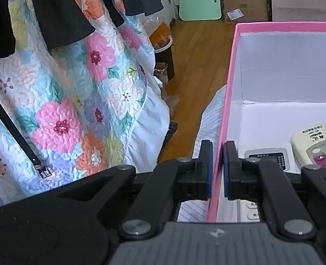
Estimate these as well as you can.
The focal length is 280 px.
What distance separates point (32, 42) from the camera? No need to be exact.
568 mm.

How far from the camera would you say the floral quilt at (56, 91) is? No need to be exact.
661 mm.

Distance of point (220, 10) from camera < 5000 mm? True or false?
True.

How much further from the lens than point (256, 93) is point (136, 49)? No need to be exact.
775 mm.

Which has the larger depth value, point (140, 76) or point (286, 150)?
Point (140, 76).

How far away does point (9, 255) sit from the point where this was shot? No need to be exact.
55 mm.

